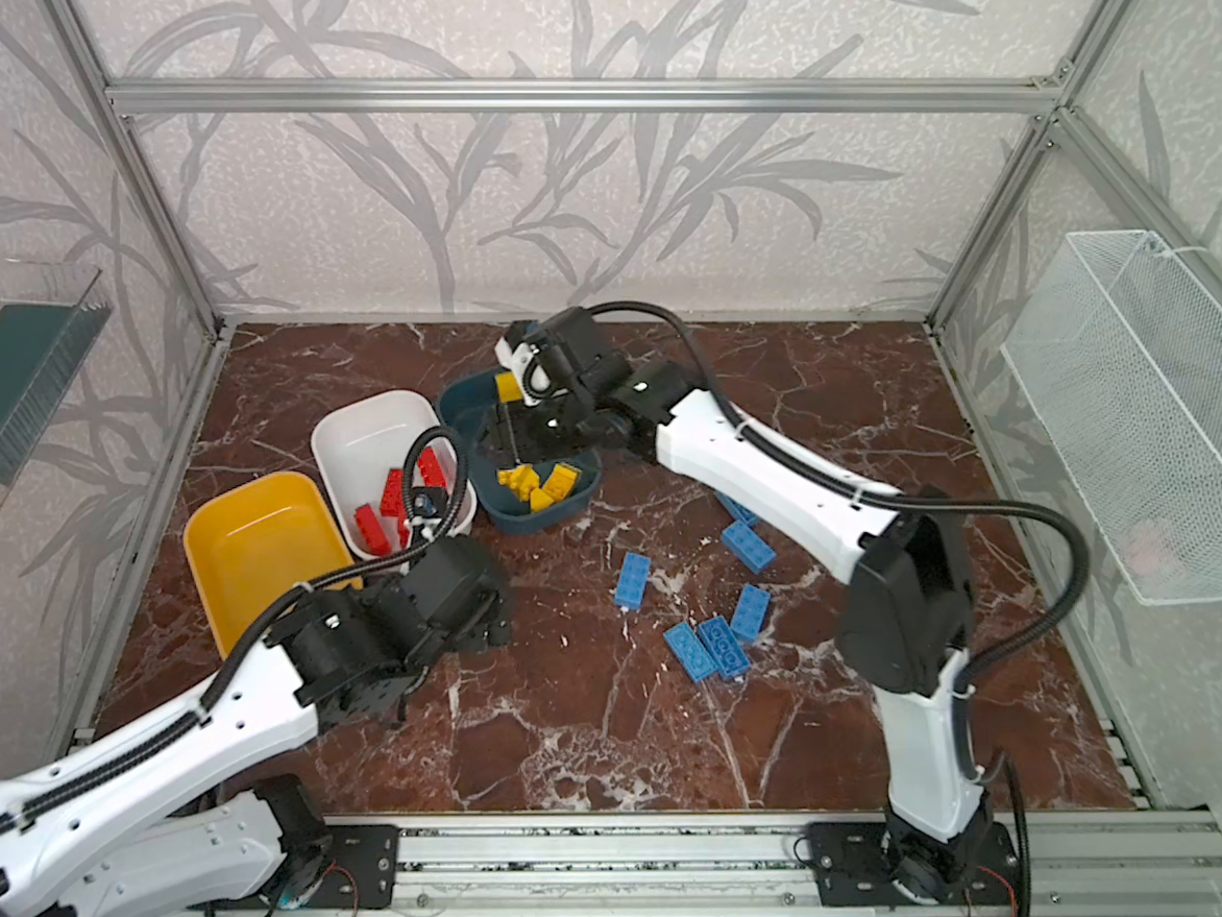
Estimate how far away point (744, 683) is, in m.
0.869
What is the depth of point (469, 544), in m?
0.601
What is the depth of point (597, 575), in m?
0.952
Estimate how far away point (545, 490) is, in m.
0.992
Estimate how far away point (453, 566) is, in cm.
55.9
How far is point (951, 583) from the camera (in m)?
0.533
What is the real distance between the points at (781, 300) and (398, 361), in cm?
62.7
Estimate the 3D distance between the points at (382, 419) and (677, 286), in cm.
50.8
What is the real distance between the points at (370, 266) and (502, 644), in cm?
69.5
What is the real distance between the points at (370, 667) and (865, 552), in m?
0.337
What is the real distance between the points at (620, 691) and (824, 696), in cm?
22.8
